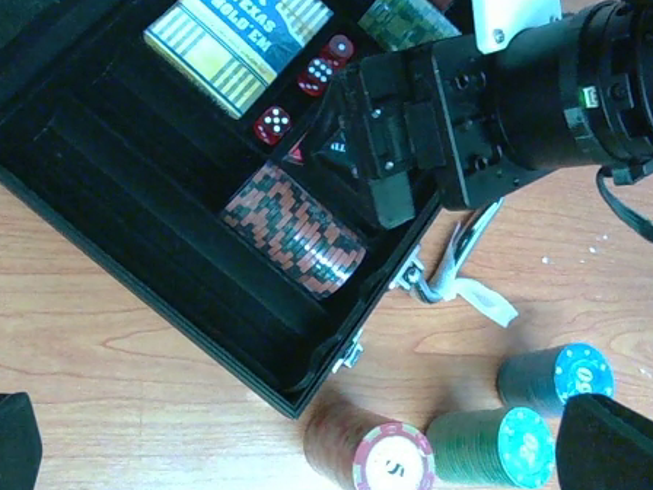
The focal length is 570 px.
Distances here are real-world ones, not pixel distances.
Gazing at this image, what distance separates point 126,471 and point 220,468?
0.048 meters

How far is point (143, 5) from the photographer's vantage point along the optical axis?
280 mm

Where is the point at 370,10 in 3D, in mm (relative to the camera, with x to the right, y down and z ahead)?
(25, -134, 323)

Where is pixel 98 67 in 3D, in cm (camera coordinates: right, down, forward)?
(-11.8, -9.1, 28.4)

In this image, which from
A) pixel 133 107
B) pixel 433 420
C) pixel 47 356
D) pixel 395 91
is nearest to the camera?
pixel 395 91

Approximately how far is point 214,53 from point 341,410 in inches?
7.80

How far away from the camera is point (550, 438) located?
0.992 ft

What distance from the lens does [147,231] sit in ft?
0.954

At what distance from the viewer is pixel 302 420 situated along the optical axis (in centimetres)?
31.5

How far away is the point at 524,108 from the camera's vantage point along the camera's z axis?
0.210 meters

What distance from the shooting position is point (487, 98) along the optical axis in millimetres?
222

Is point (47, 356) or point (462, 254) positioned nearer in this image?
point (47, 356)

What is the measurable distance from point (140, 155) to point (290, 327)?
0.392 feet

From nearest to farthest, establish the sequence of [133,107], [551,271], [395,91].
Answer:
[395,91], [133,107], [551,271]

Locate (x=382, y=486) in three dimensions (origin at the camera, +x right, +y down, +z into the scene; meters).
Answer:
(0.024, 0.106, 0.255)

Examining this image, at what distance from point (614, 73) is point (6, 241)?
0.272 meters

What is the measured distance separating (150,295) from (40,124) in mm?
103

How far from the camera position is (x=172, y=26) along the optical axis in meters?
0.286

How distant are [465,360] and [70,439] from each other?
0.227 meters

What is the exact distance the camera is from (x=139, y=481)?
0.283m

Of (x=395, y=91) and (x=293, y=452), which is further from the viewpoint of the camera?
(x=293, y=452)

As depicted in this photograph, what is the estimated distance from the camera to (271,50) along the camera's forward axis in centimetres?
30.6

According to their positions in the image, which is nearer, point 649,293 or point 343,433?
point 343,433
